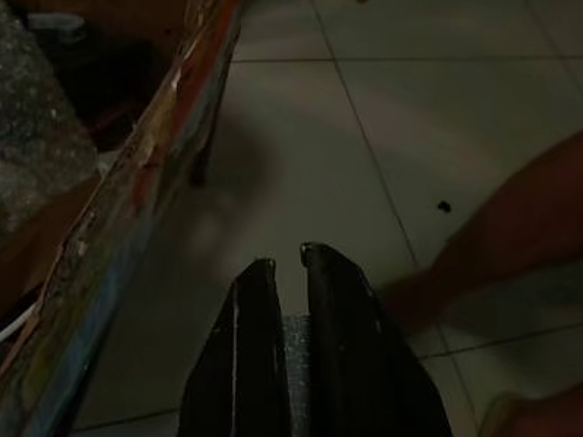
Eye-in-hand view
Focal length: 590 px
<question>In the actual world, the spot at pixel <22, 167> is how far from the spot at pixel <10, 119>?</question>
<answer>Around 3.4 cm, point to point.</answer>
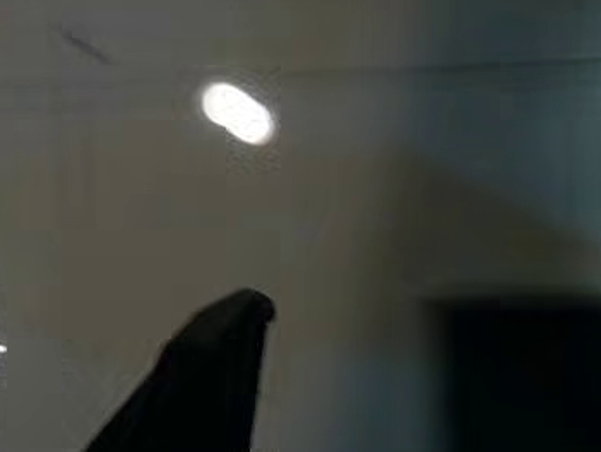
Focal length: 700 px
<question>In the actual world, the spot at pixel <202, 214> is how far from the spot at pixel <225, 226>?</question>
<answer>Around 3.3 cm, point to point.</answer>
